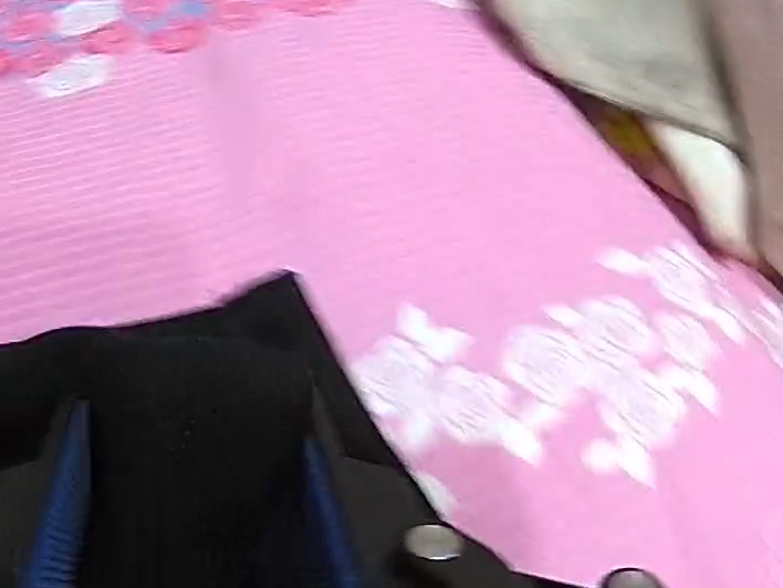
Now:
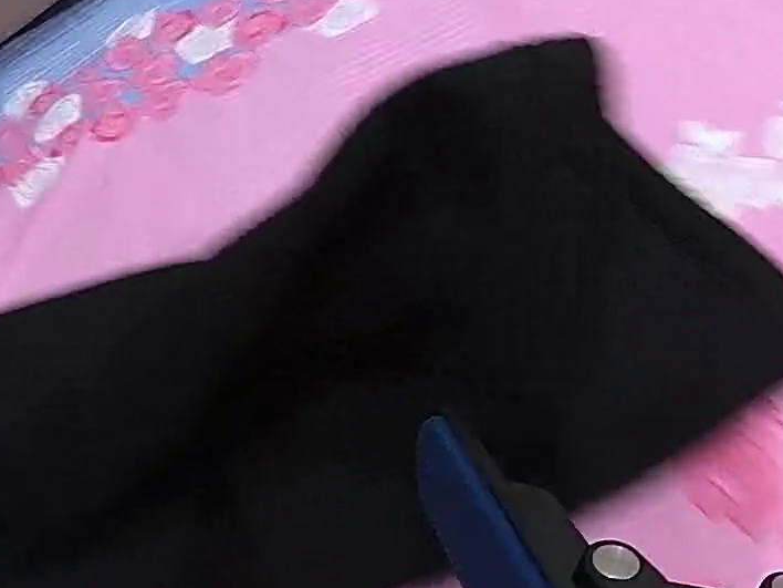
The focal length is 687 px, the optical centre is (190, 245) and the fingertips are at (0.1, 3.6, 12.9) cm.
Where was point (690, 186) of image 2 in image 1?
[378, 399]
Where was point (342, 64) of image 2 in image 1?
[45, 133]
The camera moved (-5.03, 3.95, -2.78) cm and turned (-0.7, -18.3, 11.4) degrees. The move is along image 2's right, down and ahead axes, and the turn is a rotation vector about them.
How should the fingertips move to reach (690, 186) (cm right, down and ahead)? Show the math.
Same point in image 1: (378, 399)
Lens distortion: too large to triangulate
Depth ≈ 17.5 cm
Right of the camera ≈ 15.8 cm
Down from the camera ≈ -1.9 cm
Offset = (right, down, depth) − fingertips = (15.8, -1.9, 17.5) − (0.1, 3.6, 12.9) = (15.7, -5.5, 4.6) cm
Between the fingers? no
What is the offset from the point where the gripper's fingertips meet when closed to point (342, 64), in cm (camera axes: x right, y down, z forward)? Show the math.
Same point in image 1: (45, 133)
Lens distortion: too large to triangulate
Depth ≈ 30.6 cm
Right of the camera ≈ 7.0 cm
Down from the camera ≈ -8.4 cm
Offset = (right, down, depth) − fingertips = (7.0, -8.4, 30.6) − (0.1, 3.6, 12.9) = (6.9, -12.0, 17.7) cm
Between the fingers? no
